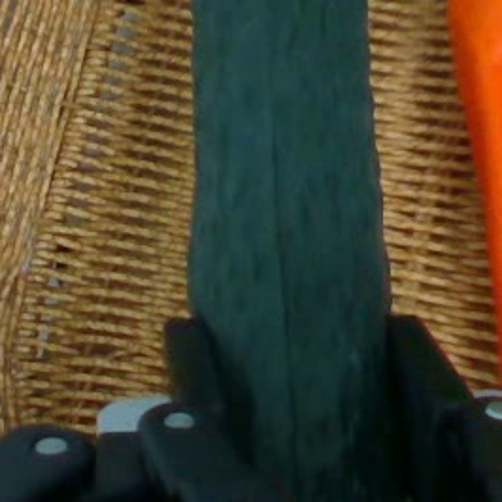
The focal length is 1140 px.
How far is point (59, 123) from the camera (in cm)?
38.4
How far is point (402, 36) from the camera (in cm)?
36.2
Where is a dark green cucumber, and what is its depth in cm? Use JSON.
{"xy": [289, 263], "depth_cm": 17.8}
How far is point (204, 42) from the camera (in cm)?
20.3
